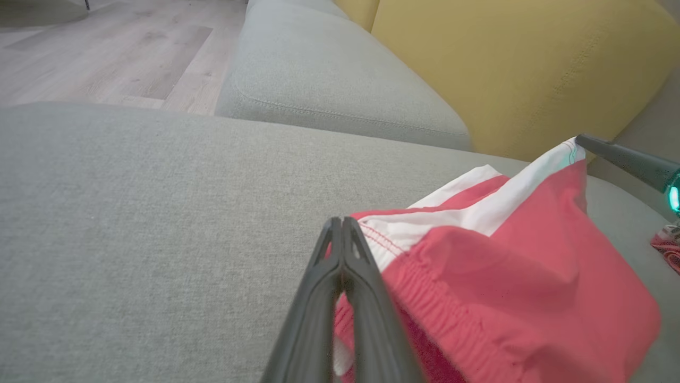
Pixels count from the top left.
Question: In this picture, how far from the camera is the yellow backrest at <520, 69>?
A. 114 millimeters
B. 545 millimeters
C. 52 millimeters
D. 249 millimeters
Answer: B

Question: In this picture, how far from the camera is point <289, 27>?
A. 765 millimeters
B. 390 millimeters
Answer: A

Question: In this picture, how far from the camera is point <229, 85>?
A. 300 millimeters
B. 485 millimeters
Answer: B

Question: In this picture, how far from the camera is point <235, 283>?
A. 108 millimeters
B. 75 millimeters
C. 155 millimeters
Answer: C

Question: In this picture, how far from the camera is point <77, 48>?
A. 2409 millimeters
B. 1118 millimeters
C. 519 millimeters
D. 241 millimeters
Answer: B

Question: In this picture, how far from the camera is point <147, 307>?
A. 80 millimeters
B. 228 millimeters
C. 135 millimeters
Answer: C

